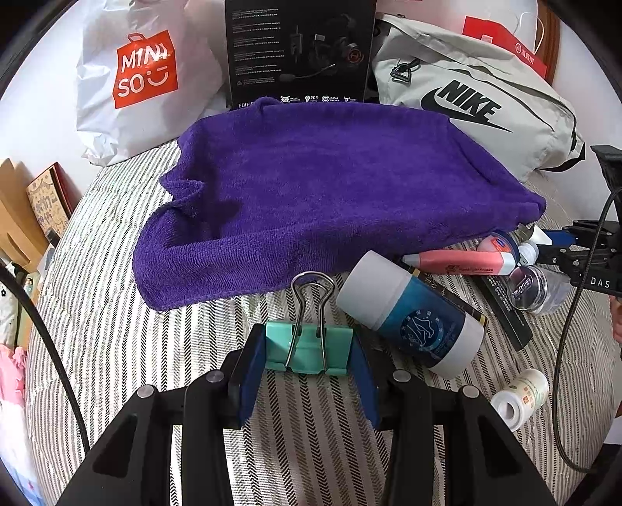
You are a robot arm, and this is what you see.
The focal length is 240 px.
[request] Please identify which of the pink tube at <462, 260> and the teal binder clip at <306, 348> is nearest the camera. Reply in plain English.
[reply] That would be the teal binder clip.
[request] Give the depth of the black flat box at <505, 311> relative to the camera. A rough figure will do. Reply in plain English.
[reply] Roughly 123 millimetres from the viewpoint.
[request] Would you say the blue-and-white cylinder at <409, 315> sits under 200 millimetres away from the camera? Answer yes or no.
[reply] Yes
[request] How far into the scene is the purple towel at <331, 194>, counting from the camera? A rough figure will do. Reply in plain English.
[reply] Looks like 184 millimetres.
[request] closest to cam between pixel <383, 171> and pixel <341, 115>? Reply in plain English.
[reply] Pixel <383, 171> is in front.
[request] Given 300 millimetres, is pixel <199, 170> nearer the camera than that? Answer yes or no.
[reply] Yes
[request] Next: pixel <450, 272> or pixel <335, 103>, which is closer to the camera? Reply in plain English.
[reply] Pixel <450, 272> is nearer.
[request] what depth is the grey Nike bag at <478, 101> at
A rough figure will do. Reply in plain English.
[reply] The camera is 209 millimetres from the grey Nike bag at <478, 101>.
